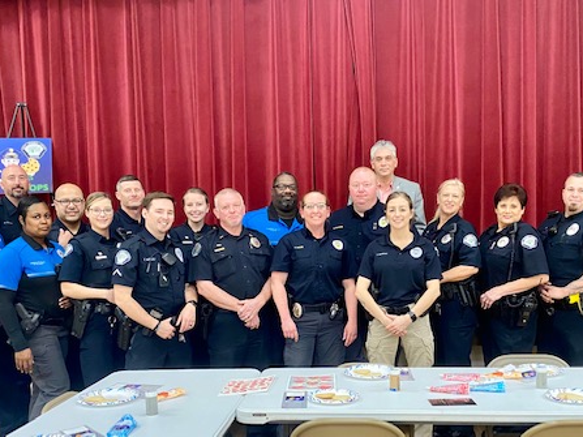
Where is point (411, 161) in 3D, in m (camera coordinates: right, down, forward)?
(1.06, -0.51, 4.66)

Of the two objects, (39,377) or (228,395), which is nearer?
(228,395)

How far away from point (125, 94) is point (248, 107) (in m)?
1.16

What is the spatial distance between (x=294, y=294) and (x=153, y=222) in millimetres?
1000

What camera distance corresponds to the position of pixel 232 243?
11.6 ft

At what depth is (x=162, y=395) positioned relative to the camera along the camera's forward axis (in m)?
2.41

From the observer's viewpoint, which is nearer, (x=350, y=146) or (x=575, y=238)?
(x=575, y=238)

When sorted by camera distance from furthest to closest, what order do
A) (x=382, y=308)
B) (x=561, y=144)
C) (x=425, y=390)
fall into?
(x=561, y=144)
(x=382, y=308)
(x=425, y=390)

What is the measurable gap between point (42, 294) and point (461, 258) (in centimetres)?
267

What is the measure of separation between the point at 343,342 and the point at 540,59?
302cm

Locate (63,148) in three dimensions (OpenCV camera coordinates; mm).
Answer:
(-2140, -662, 5158)

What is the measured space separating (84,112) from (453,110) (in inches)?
134

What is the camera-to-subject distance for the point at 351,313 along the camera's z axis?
346cm

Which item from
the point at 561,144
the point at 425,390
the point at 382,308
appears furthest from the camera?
the point at 561,144

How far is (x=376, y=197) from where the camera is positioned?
385cm

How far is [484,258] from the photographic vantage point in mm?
3516

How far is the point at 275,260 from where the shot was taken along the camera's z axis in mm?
3481

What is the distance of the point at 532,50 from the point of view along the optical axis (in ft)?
14.6

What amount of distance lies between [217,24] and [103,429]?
3.82 metres

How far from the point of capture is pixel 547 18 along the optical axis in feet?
14.6

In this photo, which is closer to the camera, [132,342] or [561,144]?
[132,342]

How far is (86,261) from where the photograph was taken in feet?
11.2

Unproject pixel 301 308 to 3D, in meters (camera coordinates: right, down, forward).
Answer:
(0.07, 0.58, 3.45)
